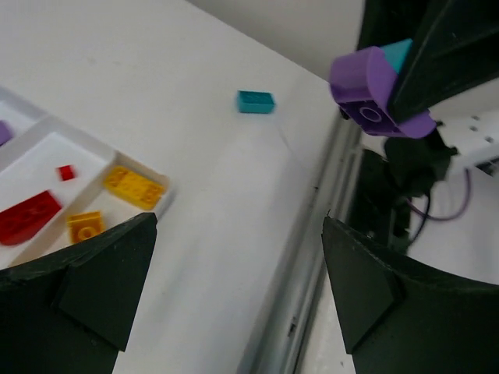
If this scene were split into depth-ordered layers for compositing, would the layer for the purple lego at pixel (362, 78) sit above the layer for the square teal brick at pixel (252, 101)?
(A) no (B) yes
(B) yes
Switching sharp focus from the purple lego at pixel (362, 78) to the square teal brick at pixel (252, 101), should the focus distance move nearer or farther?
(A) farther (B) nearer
(A) farther
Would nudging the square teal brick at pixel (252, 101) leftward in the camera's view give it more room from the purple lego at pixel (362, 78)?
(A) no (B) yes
(B) yes
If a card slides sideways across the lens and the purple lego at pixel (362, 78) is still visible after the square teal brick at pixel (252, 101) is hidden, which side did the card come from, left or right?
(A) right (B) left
(B) left
